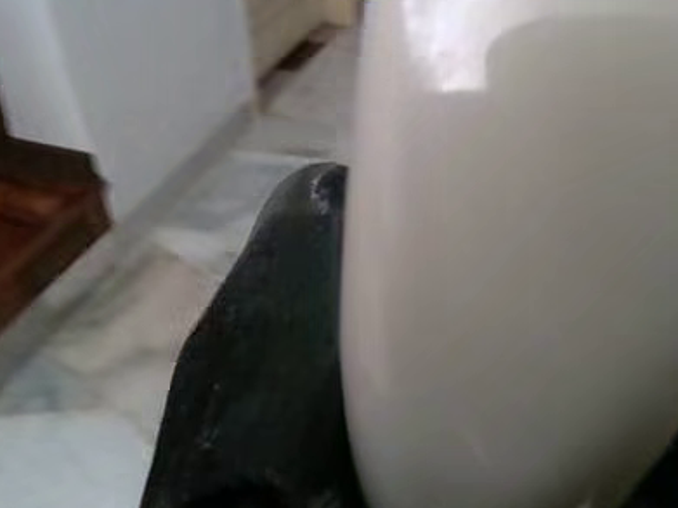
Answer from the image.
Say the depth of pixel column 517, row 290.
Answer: It's about 0.062 meters away.
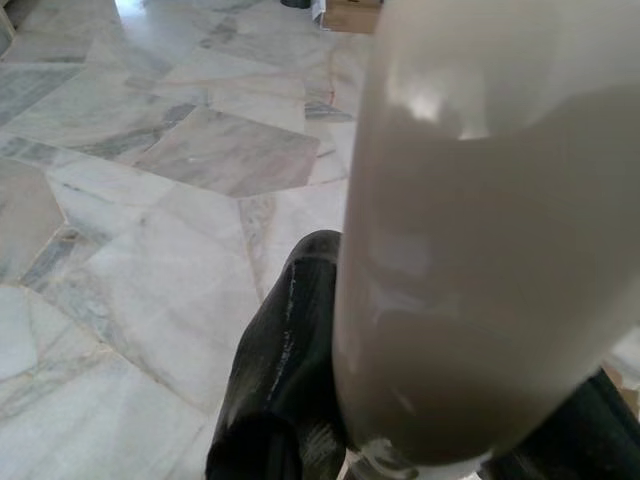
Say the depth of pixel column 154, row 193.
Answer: It's about 0.978 meters away.
